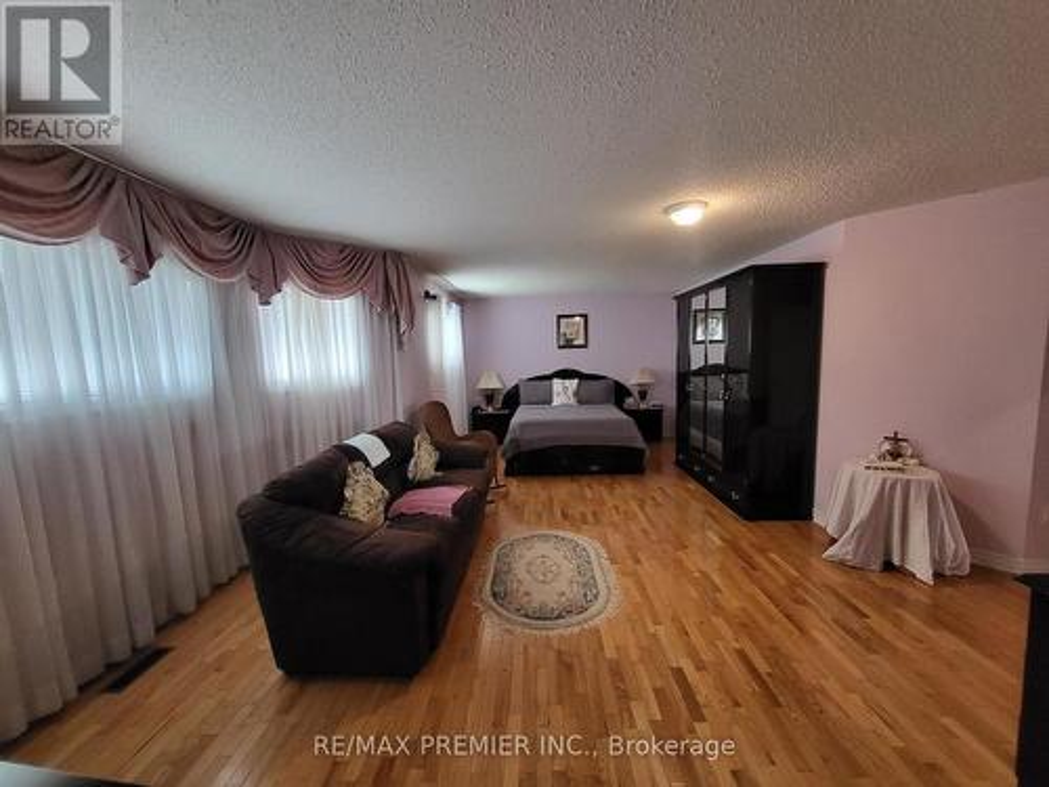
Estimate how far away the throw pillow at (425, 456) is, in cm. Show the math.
Opposite edges: (424, 429), (412, 482)
Real size: about 40.6 cm
Size in pixels = sqrt((424 - 412)^2 + (482 - 429)^2) = 54 px
Focal length: about 410 px
Distance from the camera = focal length * real size / size in pixels = 410 * 40.6 / 54 = 308.3 cm
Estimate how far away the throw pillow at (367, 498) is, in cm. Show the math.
Opposite edges: (365, 462), (365, 524)
Real size: about 33.7 cm
Size in pixels = 524 - 462 = 62 px
Distance from the camera = focal length * real size / size in pixels = 410 * 33.7 / 62 = 222.9 cm
